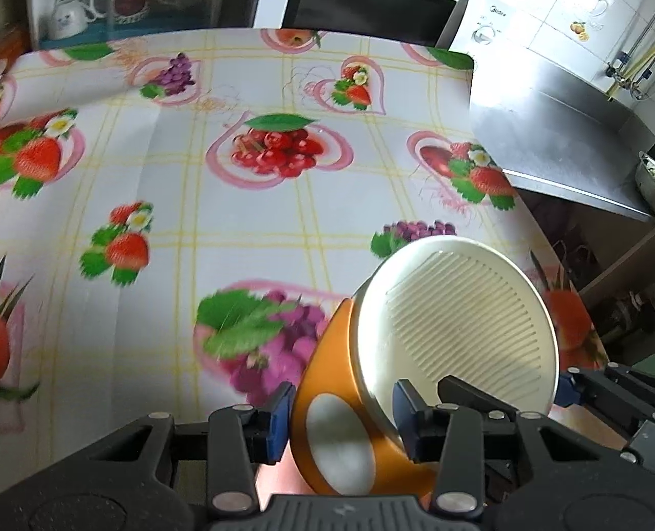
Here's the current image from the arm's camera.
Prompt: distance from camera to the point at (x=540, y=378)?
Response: 16.0 centimetres.

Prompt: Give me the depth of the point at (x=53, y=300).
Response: 26.8 centimetres.

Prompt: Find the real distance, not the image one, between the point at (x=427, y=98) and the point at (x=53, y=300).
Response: 58.8 centimetres.

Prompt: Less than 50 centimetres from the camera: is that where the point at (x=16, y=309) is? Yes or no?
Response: Yes.

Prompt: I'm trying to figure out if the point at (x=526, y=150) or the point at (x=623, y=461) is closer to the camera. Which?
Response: The point at (x=623, y=461).

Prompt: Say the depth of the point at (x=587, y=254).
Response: 127.9 centimetres.

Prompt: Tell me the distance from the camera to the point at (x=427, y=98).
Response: 57.6 centimetres.

